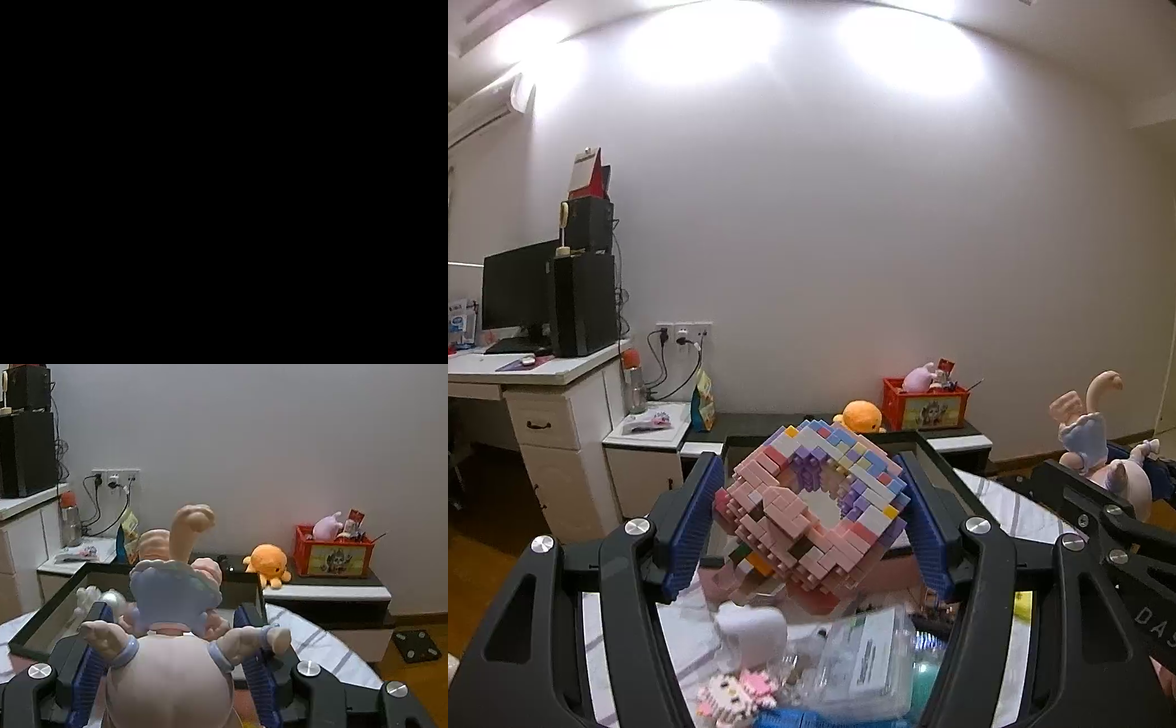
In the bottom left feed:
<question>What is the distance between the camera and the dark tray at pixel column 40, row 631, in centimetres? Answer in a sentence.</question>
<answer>The dark tray at pixel column 40, row 631 has a depth from the camera of 32.0 cm.</answer>
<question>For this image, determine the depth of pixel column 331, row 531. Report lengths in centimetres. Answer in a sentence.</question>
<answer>Seen from the camera, pixel column 331, row 531 lies at a depth of 125.0 cm.</answer>
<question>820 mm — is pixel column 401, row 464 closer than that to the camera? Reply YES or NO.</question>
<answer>NO.</answer>
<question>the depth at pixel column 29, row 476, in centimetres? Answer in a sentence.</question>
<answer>The depth of pixel column 29, row 476 is 110.4 cm.</answer>
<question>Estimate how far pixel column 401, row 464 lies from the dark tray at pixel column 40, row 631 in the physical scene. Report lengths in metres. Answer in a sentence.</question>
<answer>The real-world distance between the dark tray at pixel column 40, row 631 and pixel column 401, row 464 is approximately 1.530 m.</answer>
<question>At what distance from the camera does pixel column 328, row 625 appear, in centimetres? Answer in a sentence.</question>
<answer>In camera coordinates, pixel column 328, row 625 has a depth of 113.5 cm.</answer>
